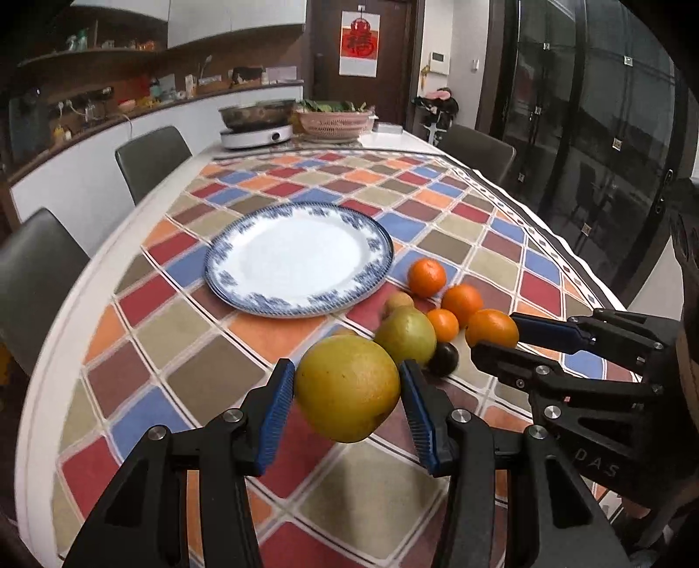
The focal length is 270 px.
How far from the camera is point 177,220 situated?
0.379m

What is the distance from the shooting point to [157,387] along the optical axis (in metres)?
0.178

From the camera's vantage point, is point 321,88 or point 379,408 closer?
point 379,408

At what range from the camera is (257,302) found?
24.0 centimetres

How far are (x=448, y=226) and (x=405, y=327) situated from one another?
270 millimetres

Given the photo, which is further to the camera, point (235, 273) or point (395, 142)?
point (395, 142)

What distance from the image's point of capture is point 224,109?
640 millimetres

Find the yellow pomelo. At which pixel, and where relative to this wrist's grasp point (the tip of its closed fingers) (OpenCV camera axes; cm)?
[347, 388], offset (0.0, 0.0, -3.3)

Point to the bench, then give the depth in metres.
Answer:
(196, 380), 0.189 metres

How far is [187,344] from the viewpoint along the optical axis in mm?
213

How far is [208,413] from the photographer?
0.170 meters

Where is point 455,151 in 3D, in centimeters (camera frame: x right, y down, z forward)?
(38.6, -51.9, 80.0)

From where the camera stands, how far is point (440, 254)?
32.8 cm

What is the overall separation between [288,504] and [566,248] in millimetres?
580

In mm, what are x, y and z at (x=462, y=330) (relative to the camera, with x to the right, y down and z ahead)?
(111, 32, 239)

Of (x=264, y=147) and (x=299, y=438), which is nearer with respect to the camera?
(x=299, y=438)

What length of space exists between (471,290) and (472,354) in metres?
0.101

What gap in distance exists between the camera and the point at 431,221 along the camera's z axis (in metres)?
0.394

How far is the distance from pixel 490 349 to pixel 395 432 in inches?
3.55
